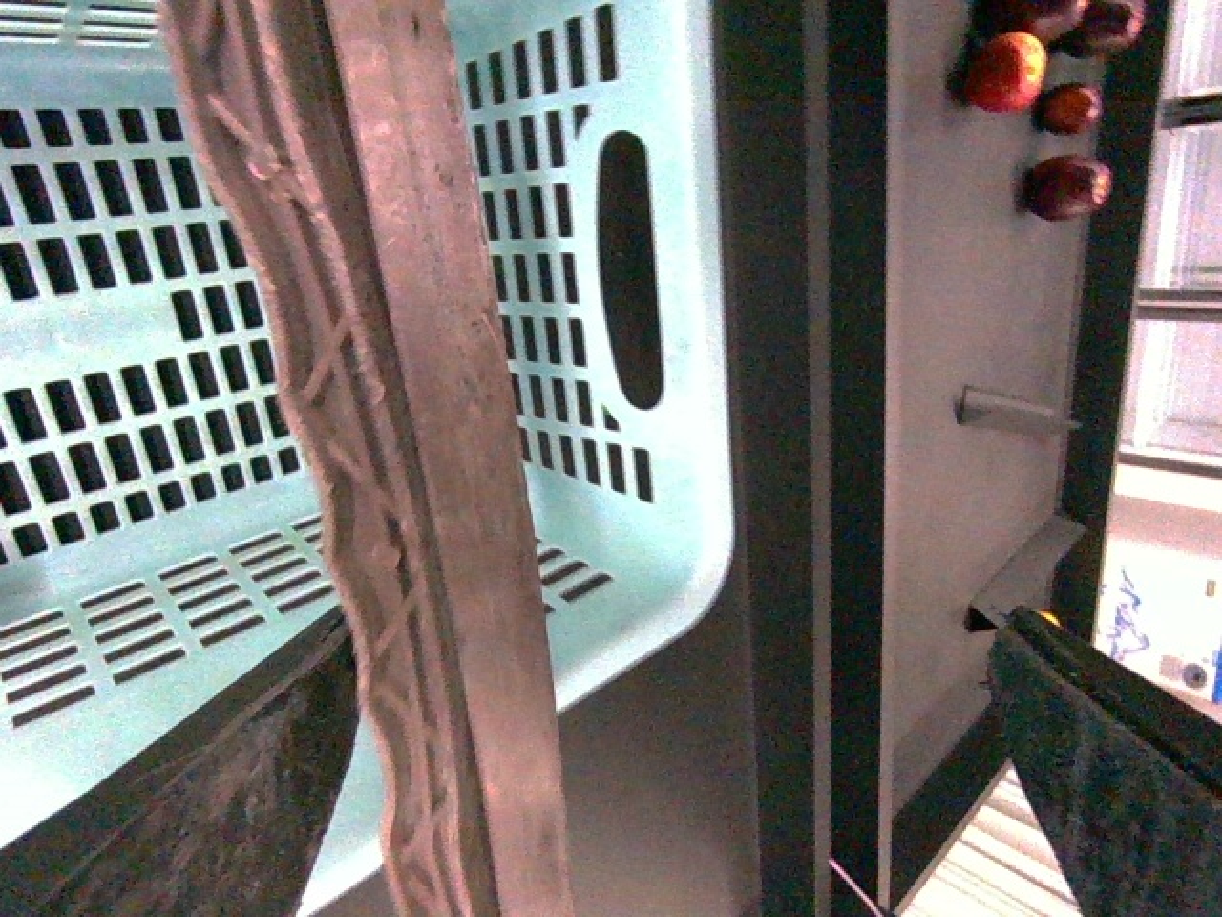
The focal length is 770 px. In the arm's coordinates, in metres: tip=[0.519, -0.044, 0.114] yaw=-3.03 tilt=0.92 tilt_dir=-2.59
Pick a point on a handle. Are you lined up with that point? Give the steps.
Handle: at (411, 478)
Spot straight below the gripper: (14, 418)
Offset right in the picture: about -0.027 m (measured in the arm's xy plane; from this camera angle, the point appears right of the landing spot)
Offset up in the picture: about 0.020 m (measured in the arm's xy plane; from this camera angle, the point appears below the landing spot)
Picture right, in the arm's axes = (cos(yaw), sin(yaw)) = (cos(-3.03), sin(-3.03)) = (-0.994, -0.111)
Picture up, in the arm's axes = (-sin(yaw), cos(yaw)) = (0.111, -0.994)
Move = offset right * picture right + offset up * picture up = -0.027 * (-0.994, -0.111) + 0.020 * (0.111, -0.994) = (0.029, -0.017) m
New position = tip + move = (0.519, -0.044) + (0.029, -0.017) = (0.548, -0.061) m
Length of the move = sqrt(0.029^2 + (-0.017)^2) = 0.034 m
Lined up (within 0.02 m)? 0.034 >= 0.02, so no
